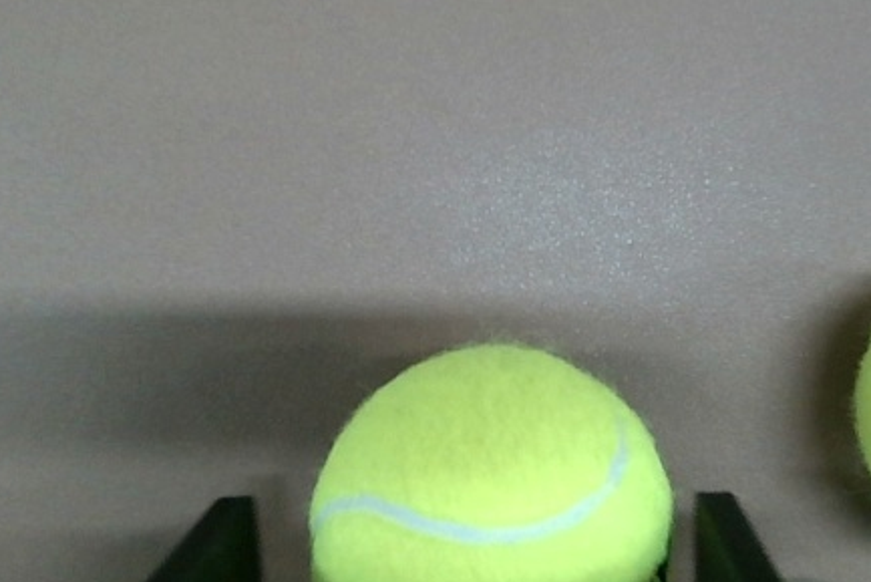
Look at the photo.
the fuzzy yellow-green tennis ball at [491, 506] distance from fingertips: 50 mm.
